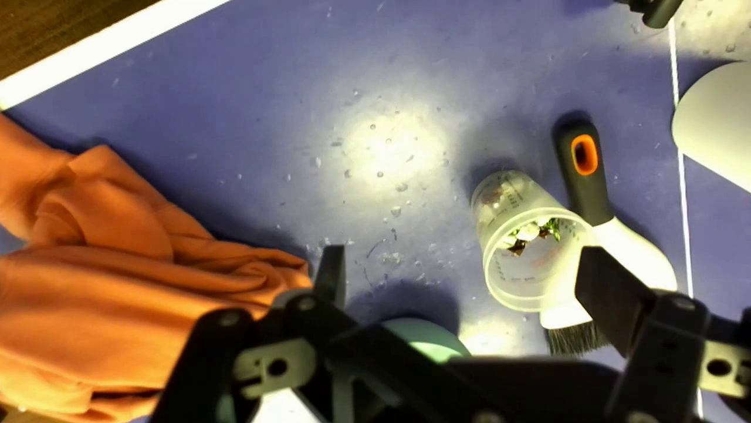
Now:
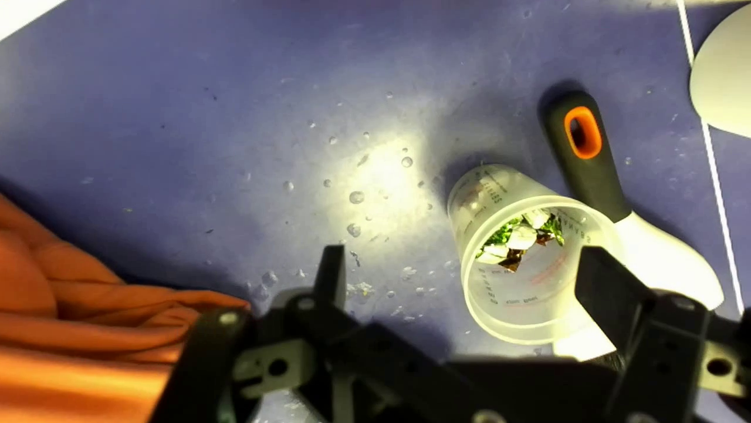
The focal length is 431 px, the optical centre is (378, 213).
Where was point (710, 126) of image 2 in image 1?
[684, 155]
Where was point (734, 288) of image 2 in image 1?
[687, 281]
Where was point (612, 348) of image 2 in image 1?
[589, 320]
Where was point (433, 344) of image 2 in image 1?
[446, 305]
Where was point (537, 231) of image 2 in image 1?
[540, 228]
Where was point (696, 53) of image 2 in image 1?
[680, 97]
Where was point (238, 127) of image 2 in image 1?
[316, 126]
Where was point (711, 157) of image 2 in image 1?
[682, 178]
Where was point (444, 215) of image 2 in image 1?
[468, 205]
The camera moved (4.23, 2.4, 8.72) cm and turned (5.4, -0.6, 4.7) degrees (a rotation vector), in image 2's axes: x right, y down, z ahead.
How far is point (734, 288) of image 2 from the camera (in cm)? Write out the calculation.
Match in image 1: (687, 281)
Lens distortion: small
Corrected for the turn = (687, 281) rotated by (-5.4, 0.6, -4.7) degrees = (706, 297)
Disparity in x = 706 - 734 = -28 px
Pixels from centre = 706 - 378 = 328 px
Depth = (focal length · move right - pixels from centre · move ahead) / disparity = (431 · 4.23 - 328 · 8.72) / (-28) = (1823.13 - 2860.16) / (-28) = -1037.03 / (-28) = 37.0 cm
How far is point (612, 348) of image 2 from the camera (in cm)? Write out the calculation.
Match in image 1: (589, 320)
Lens distortion: small
Corrected for the turn = (589, 320) rotated by (-5.4, 0.6, -4.7) degrees = (610, 346)
Disparity in x = 610 - 612 = -2 px, too small to triangulate
Depth ≈ 36.4 cm
